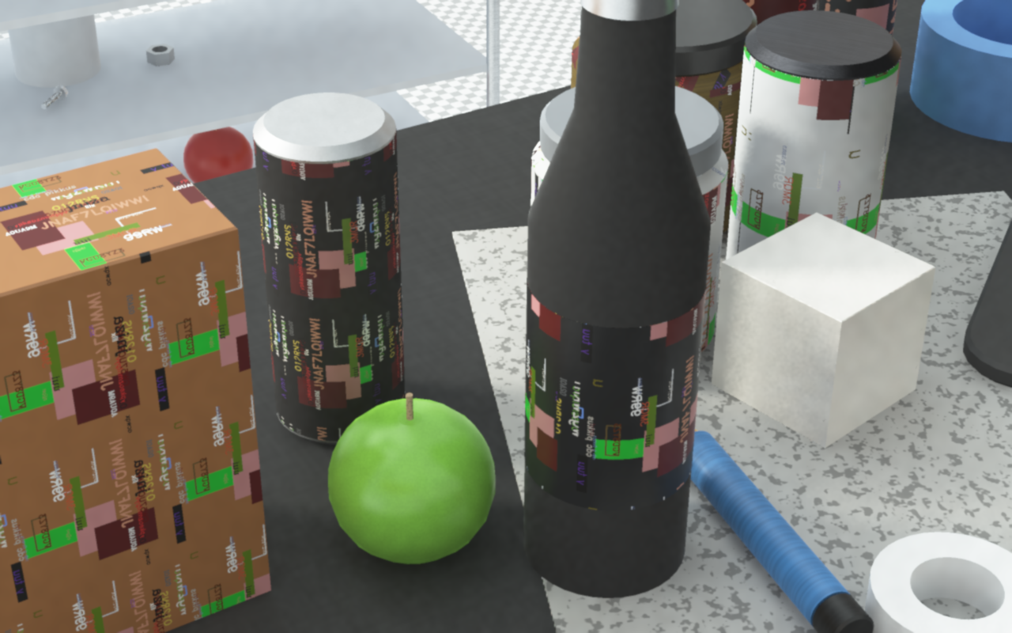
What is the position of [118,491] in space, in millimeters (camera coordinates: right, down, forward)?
(-126, 57, 555)

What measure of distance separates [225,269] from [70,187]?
2.42 inches

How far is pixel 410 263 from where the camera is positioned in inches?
31.79

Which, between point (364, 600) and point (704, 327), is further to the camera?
point (704, 327)

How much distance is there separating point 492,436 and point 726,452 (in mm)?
97

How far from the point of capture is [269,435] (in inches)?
27.27

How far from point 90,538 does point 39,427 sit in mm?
50

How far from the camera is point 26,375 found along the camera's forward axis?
516 millimetres

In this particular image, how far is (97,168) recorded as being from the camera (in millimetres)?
564

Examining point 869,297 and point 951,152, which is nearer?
point 869,297

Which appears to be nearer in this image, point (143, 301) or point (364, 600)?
point (143, 301)

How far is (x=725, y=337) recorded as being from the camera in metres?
0.705

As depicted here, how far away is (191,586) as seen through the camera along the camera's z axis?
592mm

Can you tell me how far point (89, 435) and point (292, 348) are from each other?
0.445ft

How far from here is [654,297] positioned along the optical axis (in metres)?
0.544

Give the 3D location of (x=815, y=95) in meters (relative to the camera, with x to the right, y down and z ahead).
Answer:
(0.128, -0.091, 0.706)

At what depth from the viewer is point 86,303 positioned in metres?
0.515
